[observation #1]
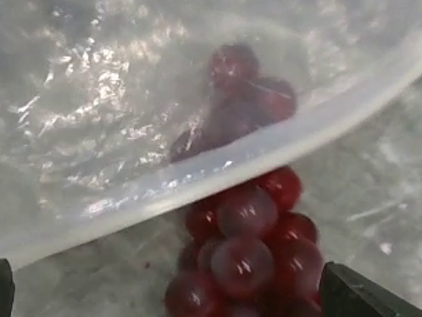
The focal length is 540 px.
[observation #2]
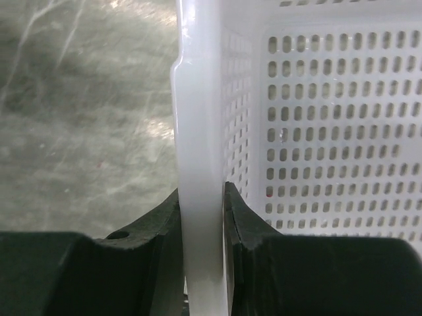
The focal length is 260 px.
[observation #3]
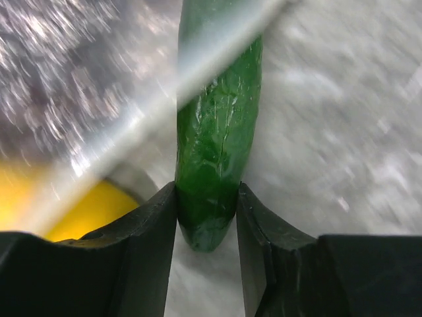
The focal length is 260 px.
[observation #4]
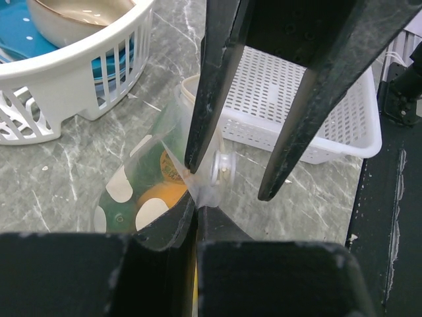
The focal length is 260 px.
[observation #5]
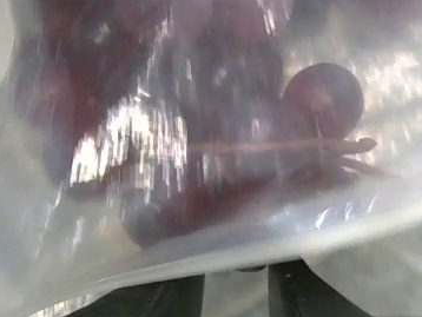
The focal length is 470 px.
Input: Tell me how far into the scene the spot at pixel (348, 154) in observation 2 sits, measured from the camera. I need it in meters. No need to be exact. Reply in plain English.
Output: Depth: 0.20 m.
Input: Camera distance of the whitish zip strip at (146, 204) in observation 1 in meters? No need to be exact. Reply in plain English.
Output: Maybe 0.22 m.
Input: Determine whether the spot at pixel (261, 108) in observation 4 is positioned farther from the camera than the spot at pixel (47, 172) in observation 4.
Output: Yep.
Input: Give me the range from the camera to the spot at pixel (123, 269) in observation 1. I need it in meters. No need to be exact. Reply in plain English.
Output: Maybe 0.22 m.
